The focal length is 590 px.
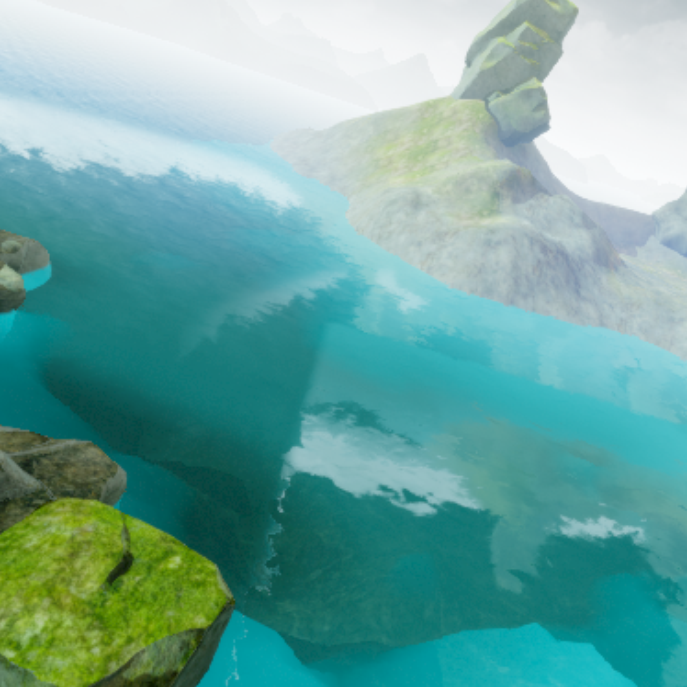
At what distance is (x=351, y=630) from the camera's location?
18679 millimetres

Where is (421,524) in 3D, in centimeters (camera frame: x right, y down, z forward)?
(378, 848, 2753)

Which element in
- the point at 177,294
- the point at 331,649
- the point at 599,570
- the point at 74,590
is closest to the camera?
the point at 74,590

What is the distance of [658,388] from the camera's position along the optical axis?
3820 cm

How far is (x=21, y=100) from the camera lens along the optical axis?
84.5m

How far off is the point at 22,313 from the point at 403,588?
19803 millimetres

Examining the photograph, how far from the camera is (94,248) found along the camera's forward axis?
1906 inches

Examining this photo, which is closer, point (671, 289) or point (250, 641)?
point (250, 641)

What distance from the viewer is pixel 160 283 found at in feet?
129

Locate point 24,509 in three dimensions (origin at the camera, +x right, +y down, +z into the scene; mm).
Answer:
(-5803, 3061, 11670)

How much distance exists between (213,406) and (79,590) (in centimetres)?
2494

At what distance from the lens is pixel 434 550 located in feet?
80.0

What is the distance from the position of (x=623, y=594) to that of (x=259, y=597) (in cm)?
1336

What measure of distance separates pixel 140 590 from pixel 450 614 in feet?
45.7

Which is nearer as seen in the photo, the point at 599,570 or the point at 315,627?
the point at 315,627

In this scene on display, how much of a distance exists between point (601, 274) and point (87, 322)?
36387 millimetres

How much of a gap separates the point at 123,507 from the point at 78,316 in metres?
19.2

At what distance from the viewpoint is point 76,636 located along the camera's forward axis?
7.95 m

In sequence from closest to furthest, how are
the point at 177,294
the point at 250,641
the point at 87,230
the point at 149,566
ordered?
the point at 149,566 → the point at 250,641 → the point at 177,294 → the point at 87,230

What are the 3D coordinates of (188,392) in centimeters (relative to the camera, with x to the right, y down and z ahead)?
(-808, 257, 3256)

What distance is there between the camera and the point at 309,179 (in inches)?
2389

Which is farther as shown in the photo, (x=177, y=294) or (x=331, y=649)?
(x=177, y=294)

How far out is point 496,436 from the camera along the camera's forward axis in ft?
106
